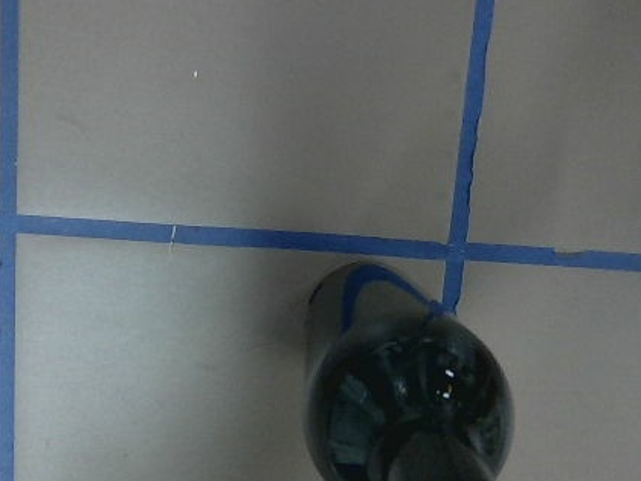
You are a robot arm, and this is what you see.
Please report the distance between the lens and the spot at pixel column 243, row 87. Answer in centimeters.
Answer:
37.1 cm
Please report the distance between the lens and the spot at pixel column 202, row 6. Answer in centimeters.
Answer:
36.6 cm
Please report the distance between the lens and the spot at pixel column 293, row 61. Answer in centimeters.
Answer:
37.0 cm
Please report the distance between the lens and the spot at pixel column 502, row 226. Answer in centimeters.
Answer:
38.5 cm
